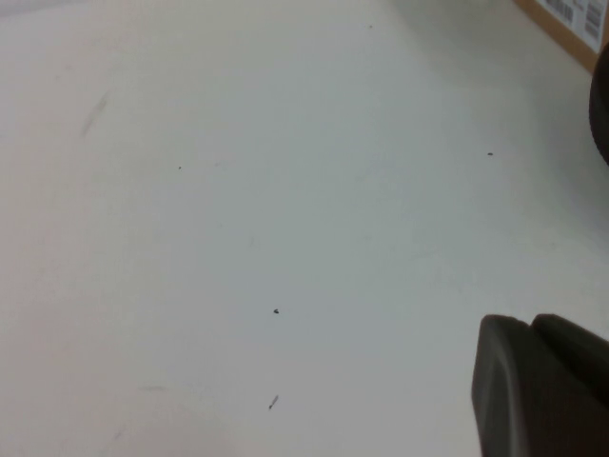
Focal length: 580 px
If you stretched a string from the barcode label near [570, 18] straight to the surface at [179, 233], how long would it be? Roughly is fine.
Approximately 289 millimetres
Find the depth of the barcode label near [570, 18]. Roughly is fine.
Approximately 381 millimetres
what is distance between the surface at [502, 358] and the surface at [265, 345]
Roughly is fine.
Approximately 203 millimetres
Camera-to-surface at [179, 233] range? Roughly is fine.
Approximately 340 millimetres
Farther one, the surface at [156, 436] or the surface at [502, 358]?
The surface at [156, 436]
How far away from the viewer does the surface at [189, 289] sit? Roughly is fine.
Approximately 313 millimetres
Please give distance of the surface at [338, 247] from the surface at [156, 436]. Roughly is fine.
Approximately 134 millimetres
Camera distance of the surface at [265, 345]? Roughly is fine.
Approximately 287 millimetres
